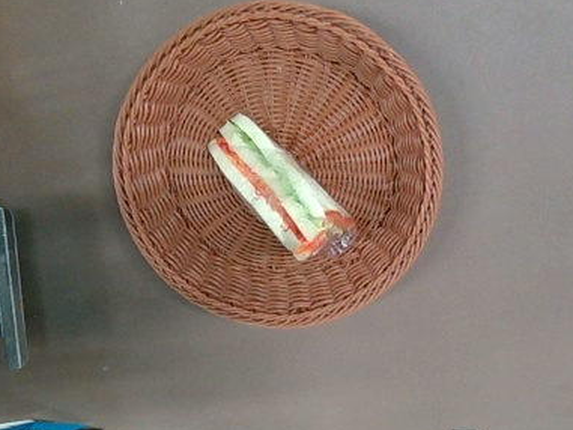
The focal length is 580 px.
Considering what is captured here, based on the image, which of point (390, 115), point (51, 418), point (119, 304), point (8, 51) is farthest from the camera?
point (51, 418)

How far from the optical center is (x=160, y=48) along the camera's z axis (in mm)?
503

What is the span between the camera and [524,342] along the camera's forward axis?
609 mm

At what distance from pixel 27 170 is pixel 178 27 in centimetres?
20.8

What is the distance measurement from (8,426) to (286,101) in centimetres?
48.8

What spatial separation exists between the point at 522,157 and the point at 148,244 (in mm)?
367

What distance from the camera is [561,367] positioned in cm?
61.3

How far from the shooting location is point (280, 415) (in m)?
0.654

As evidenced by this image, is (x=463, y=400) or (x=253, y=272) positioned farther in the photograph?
(x=463, y=400)

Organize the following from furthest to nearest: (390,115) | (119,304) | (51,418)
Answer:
(51,418) → (119,304) → (390,115)

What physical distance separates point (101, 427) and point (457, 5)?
58.9 centimetres

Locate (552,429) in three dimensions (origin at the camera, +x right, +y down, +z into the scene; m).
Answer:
(0.305, 0.246, 0.634)

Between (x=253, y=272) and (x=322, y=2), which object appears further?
(x=253, y=272)

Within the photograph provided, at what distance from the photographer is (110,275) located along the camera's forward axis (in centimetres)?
62.3

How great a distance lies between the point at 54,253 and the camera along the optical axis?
62.0cm

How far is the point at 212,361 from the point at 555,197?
40.0cm

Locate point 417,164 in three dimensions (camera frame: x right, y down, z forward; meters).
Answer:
(0.118, -0.045, 0.522)

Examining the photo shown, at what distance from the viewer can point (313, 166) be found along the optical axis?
1.828 ft

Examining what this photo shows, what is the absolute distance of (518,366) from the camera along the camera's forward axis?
617 millimetres

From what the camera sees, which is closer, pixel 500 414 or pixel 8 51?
pixel 8 51

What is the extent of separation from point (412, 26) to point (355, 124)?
0.333 feet

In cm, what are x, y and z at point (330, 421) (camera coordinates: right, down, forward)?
(5.0, 23.7, 65.2)

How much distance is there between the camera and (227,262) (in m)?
0.591
